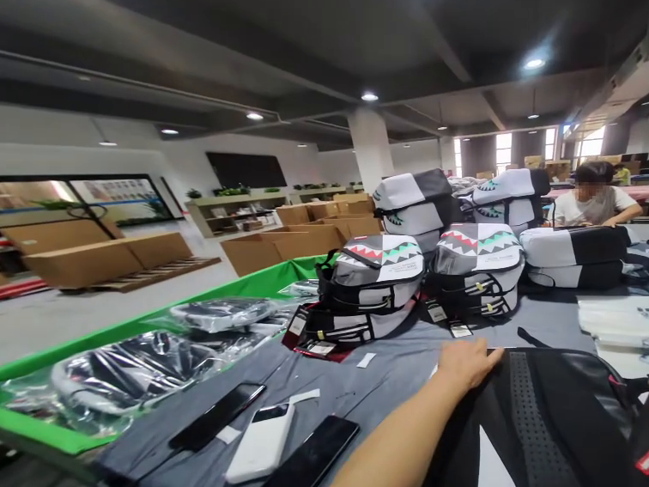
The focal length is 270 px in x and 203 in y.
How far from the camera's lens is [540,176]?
3.596 ft

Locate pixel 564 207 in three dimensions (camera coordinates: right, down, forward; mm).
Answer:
(1562, -361, 1430)

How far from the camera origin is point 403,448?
0.792 feet

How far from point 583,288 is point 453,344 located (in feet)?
2.653

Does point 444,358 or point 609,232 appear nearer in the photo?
point 444,358

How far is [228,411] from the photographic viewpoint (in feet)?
2.231

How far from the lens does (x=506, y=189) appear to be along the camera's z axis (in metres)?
0.982

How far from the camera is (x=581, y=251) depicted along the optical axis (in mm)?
643

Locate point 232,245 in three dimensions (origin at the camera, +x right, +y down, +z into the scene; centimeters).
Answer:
(-78.0, 4.7, 311.1)

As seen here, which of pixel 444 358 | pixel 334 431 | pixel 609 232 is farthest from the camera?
pixel 609 232

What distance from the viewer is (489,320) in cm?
70.2

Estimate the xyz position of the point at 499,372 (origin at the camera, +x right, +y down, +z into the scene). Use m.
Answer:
(0.276, 0.292, 0.363)

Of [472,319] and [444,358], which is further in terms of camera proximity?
[472,319]

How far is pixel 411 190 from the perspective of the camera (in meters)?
1.068

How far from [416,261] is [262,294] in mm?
1760

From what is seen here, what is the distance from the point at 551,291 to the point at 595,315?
214 mm

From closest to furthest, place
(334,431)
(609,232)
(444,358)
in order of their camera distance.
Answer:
(444,358)
(334,431)
(609,232)

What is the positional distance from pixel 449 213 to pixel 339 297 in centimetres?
72.3

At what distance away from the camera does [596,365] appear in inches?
11.81

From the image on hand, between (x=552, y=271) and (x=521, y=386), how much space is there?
670 mm

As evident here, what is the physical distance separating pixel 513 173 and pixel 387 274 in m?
0.828

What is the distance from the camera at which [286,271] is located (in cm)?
293.7

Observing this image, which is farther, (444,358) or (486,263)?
(486,263)
